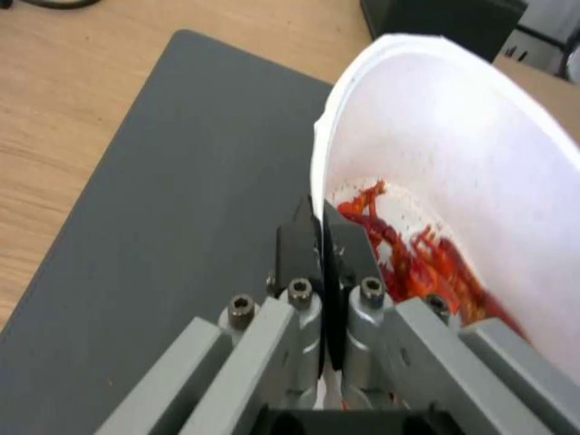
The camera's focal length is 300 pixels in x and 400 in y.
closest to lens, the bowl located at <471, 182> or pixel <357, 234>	pixel <357, 234>
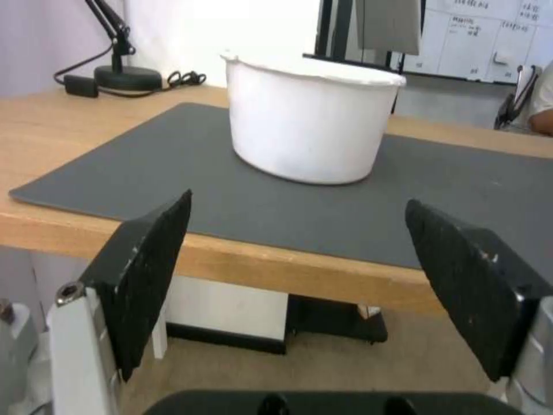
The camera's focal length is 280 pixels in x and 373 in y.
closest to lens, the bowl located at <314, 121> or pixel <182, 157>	bowl located at <314, 121>
